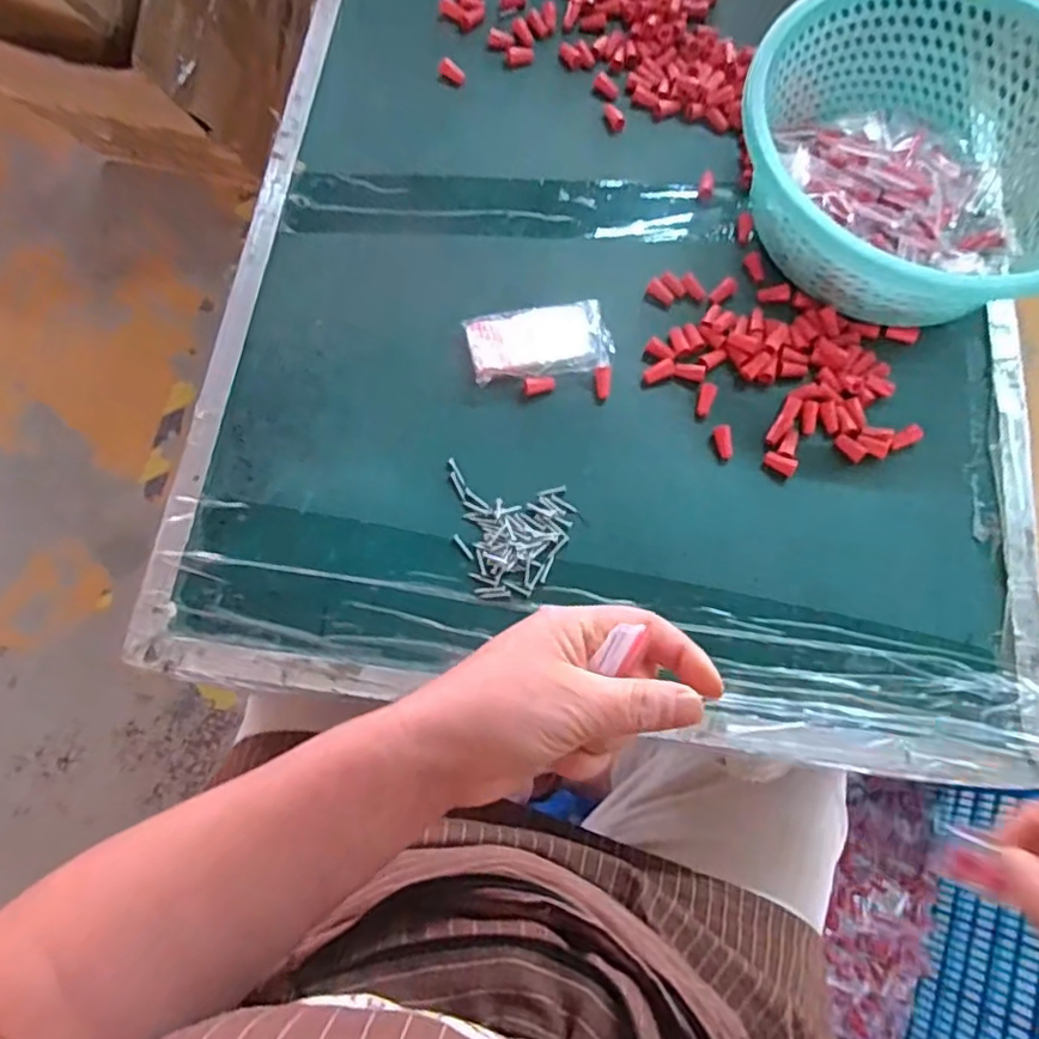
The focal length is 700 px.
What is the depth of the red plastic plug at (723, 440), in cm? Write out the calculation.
Edge pixels: (720, 424), (725, 462)
True size ≈ 2.8 cm
Apparent size = √((725 − 720)² + (462 − 424)²) = 38 px
Distance from the camera = focal length × true size / apparent size = 700 × 2.8 / 38 = 51.6 cm
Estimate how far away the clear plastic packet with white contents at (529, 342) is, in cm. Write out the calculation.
Edge pixels: (468, 352), (609, 333)
True size ≈ 10.6 cm
Apparent size = √((609 − 468)² + (352 − 333)²) = 142 px
Distance from the camera = focal length × true size / apparent size = 700 × 10.6 / 142 = 52.3 cm
